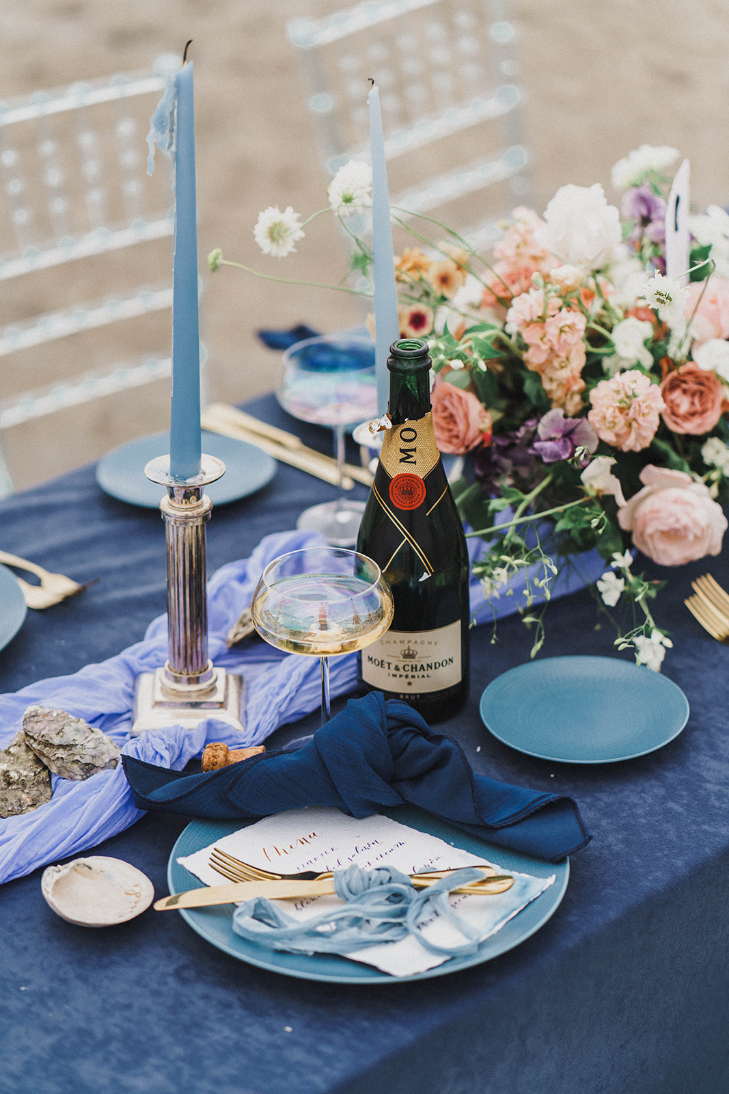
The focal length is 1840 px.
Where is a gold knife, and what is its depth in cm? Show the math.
Location: (300, 891)
Endpoints: (156, 900), (510, 881)
Size in pixels = sqrt((510 - 156)**2 + (900 - 881)**2) = 355 px
Real size ~ 22.9 cm
Distance from the camera = focal length * real size / size in pixels = 1840 * 22.9 / 355 = 118.7 cm
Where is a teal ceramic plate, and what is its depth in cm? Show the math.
Location: (341, 966)
Endpoints: (180, 911), (557, 904)
Size in pixels = sqrt((557 - 180)**2 + (911 - 904)**2) = 377 px
Real size ~ 24.2 cm
Distance from the camera = focal length * real size / size in pixels = 1840 * 24.2 / 377 = 118.1 cm
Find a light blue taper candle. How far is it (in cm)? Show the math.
Location: (186, 295)
Endpoints: (186, 65), (186, 476)
Size in pixels = 476 - 65 = 411 px
Real size ~ 28.4 cm
Distance from the camera = focal length * real size / size in pixels = 1840 * 28.4 / 411 = 127.1 cm
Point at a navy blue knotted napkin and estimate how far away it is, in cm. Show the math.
Location: (372, 783)
Endpoints: (122, 760), (575, 803)
Size in pixels = sqrt((575 - 122)**2 + (803 - 760)**2) = 455 px
Real size ~ 31.3 cm
Distance from the camera = focal length * real size / size in pixels = 1840 * 31.3 / 455 = 126.6 cm
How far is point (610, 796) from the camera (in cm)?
132.8
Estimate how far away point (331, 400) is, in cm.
167.4
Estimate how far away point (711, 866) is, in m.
1.277
